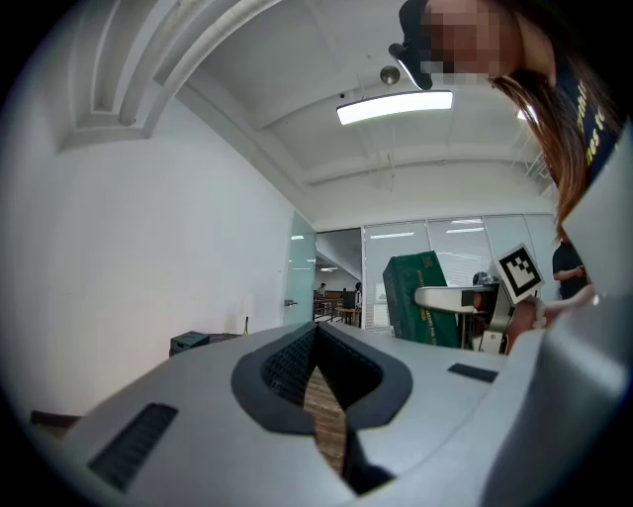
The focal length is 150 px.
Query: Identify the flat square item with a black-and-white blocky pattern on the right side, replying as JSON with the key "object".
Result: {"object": "fiducial marker"}
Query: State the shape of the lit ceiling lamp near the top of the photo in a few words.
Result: Long and narrow, slightly curved
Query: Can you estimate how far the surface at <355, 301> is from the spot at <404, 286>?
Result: About 12.8ft
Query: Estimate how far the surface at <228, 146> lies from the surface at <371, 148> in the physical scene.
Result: About 6.9ft
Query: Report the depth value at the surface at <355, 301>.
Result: About 12.4ft
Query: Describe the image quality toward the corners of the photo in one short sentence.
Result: The corners fade to black because of the wide fisheye lens.
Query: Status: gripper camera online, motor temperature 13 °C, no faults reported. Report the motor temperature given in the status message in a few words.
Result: 13 °C
